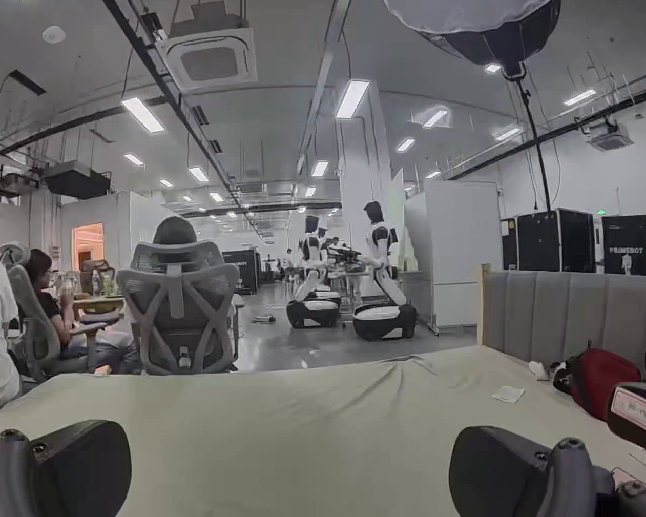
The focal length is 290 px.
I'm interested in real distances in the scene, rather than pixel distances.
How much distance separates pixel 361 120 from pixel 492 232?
13.943 feet

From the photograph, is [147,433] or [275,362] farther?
[275,362]

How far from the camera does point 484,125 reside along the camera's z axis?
6.978m

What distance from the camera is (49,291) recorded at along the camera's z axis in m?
1.332

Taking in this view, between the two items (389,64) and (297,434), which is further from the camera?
(389,64)

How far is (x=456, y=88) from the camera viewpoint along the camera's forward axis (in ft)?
19.131

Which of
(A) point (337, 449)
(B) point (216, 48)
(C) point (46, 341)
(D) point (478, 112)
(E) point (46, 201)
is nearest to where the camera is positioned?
(A) point (337, 449)

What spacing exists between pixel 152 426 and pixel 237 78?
3728 millimetres

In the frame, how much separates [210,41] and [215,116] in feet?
14.366

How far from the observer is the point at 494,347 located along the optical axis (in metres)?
1.123

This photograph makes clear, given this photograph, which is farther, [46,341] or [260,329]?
[260,329]

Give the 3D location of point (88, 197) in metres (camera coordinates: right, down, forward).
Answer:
(-5.693, -1.687, 5.565)

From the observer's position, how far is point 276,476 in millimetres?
463

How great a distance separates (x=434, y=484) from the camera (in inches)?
16.21

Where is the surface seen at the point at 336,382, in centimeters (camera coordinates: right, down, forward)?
(5.2, 42.5, 94.4)

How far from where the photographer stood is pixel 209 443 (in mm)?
564

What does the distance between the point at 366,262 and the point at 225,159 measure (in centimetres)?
621.0

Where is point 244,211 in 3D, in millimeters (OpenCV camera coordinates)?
(-2027, -1247, 7400)

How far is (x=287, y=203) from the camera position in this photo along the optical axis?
788.0 centimetres

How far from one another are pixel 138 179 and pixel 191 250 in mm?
7275

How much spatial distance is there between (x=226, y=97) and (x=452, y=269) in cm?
587.1

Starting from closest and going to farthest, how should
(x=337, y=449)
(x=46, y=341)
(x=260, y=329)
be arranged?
(x=337, y=449), (x=46, y=341), (x=260, y=329)

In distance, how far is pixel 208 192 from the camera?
745.6cm
